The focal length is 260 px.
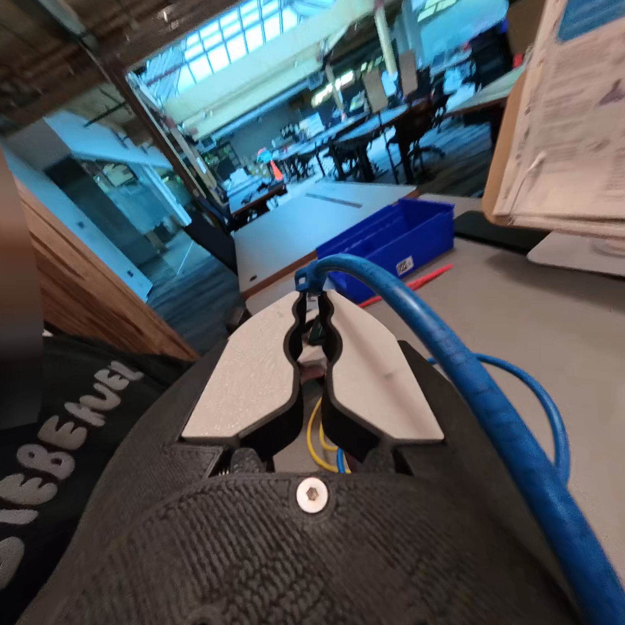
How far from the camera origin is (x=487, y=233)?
606 millimetres

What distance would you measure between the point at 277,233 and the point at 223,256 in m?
0.308

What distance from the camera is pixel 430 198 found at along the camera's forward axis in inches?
35.76

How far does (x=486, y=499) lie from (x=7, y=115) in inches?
245.61

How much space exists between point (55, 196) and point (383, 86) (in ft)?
16.202

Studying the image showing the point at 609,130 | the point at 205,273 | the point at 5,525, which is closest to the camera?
the point at 5,525

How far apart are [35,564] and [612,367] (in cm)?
62.1

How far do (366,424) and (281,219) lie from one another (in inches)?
63.85

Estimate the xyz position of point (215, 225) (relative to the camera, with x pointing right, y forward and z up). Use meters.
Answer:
(-1.404, 3.802, 1.267)

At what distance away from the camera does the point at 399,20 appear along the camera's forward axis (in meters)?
4.951

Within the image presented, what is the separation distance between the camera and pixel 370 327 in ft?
0.333

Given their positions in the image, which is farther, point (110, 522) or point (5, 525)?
point (5, 525)

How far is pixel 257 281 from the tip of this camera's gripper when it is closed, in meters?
0.847

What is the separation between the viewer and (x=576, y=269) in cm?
42.8

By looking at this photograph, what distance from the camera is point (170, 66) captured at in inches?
179.87

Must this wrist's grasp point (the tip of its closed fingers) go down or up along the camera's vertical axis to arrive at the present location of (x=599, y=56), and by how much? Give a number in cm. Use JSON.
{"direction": "up", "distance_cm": 30.8}

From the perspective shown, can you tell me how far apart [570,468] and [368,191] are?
118.1cm

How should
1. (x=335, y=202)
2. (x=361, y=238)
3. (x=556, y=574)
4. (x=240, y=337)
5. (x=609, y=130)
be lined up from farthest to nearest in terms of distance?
(x=335, y=202), (x=361, y=238), (x=609, y=130), (x=240, y=337), (x=556, y=574)

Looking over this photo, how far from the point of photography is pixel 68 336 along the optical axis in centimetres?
46.0

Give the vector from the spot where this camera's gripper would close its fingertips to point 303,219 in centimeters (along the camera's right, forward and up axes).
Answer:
(-4.5, 120.2, 47.1)

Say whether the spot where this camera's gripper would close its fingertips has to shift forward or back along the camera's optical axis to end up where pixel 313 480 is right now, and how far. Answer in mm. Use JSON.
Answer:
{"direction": "back", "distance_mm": 92}

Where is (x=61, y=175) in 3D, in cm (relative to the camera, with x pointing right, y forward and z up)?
(-409.9, 428.6, 223.2)

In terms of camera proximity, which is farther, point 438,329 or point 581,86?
point 581,86

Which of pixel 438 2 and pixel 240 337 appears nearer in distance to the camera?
pixel 240 337

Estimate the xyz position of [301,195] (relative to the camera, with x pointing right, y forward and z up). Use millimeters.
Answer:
(-78, 1868, 831)

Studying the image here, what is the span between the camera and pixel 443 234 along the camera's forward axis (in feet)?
1.945

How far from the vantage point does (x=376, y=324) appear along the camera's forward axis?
10.3 centimetres
